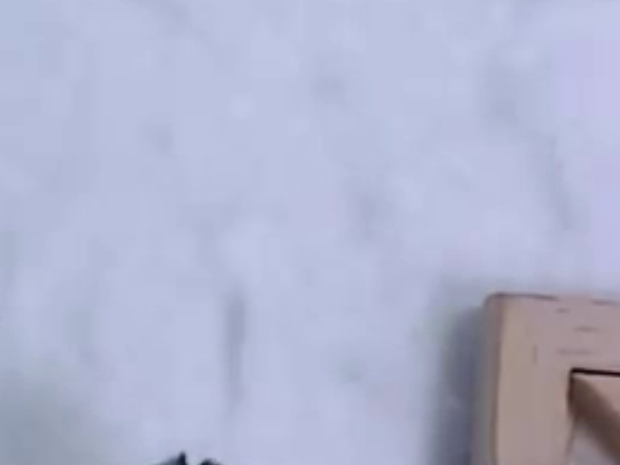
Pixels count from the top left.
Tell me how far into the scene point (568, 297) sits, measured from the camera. I'd estimate 143 mm.
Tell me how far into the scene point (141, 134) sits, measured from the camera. I'd estimate 146 mm.
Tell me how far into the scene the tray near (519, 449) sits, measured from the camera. I'd estimate 139 mm.
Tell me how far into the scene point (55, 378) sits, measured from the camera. I'd estimate 139 mm.
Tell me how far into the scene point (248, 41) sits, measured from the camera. I'd estimate 151 mm.
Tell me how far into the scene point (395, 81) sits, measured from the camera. I'd estimate 153 mm.
